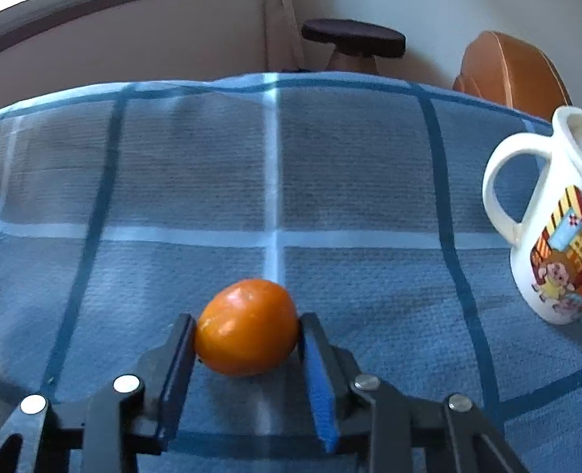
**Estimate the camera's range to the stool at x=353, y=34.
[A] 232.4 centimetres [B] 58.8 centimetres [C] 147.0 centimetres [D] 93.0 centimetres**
[C] 147.0 centimetres

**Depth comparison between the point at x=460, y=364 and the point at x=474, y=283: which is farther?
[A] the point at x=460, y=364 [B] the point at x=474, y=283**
[B] the point at x=474, y=283

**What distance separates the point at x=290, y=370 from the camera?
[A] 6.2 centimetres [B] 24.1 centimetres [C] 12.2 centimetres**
[C] 12.2 centimetres

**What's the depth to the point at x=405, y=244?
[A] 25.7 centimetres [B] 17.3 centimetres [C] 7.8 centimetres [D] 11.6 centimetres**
[B] 17.3 centimetres

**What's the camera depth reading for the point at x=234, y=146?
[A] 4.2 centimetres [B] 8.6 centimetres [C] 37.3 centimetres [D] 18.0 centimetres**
[D] 18.0 centimetres

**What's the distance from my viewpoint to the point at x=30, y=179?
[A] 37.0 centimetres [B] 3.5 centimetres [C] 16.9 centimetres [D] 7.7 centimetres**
[C] 16.9 centimetres

